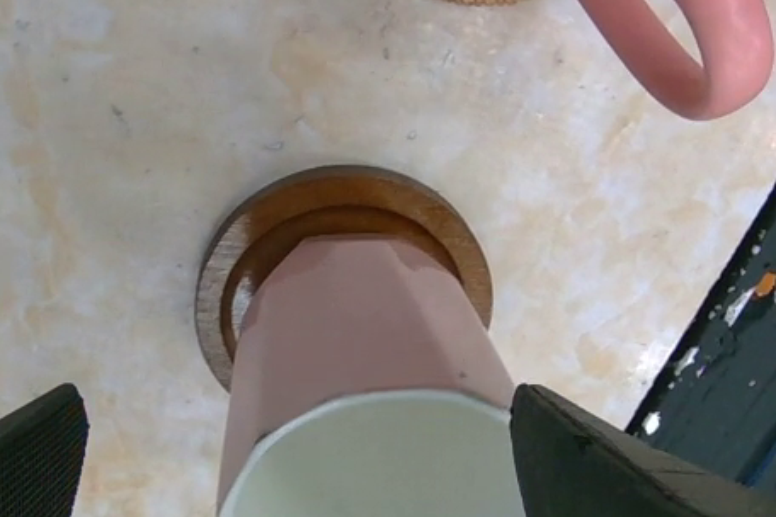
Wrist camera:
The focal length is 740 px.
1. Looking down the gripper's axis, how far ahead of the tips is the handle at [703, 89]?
5.5 centimetres
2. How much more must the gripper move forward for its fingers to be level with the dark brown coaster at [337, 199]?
10.8 centimetres
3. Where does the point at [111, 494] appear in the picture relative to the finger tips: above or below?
below
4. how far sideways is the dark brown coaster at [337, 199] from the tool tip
right: 1.3 centimetres
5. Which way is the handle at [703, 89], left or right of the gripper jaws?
right
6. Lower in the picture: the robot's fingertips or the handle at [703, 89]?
the robot's fingertips
